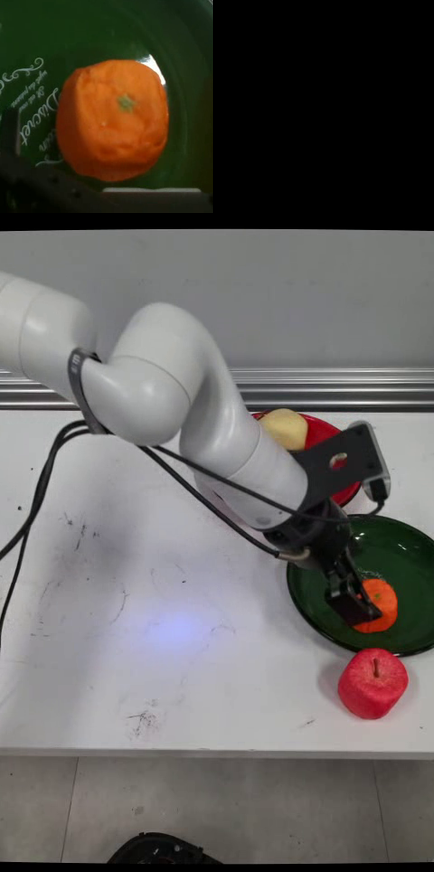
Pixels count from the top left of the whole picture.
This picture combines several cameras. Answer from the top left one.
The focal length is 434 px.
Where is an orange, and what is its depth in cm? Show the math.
Pixel: (114, 118)
Edge pixels: (108, 60), (116, 181)
Span in the image = sqrt((116 - 108)^2 + (181 - 60)^2) = 121 px
Real span ≈ 6.2 cm
Depth = focal length * real span / span in the image = 434 * 6.2 / 121 = 22.2 cm
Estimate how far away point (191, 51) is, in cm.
25.9
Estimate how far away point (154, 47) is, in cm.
26.8
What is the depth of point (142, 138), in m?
0.215
